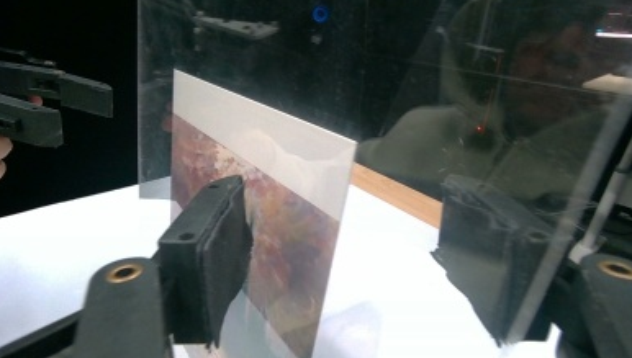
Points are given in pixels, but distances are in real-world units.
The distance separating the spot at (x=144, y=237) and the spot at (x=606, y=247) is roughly 186 cm.
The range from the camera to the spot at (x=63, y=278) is 37 cm.
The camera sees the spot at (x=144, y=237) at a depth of 44 cm.
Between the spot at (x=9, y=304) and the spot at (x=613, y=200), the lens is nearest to the spot at (x=9, y=304).
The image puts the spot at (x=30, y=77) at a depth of 26 cm.
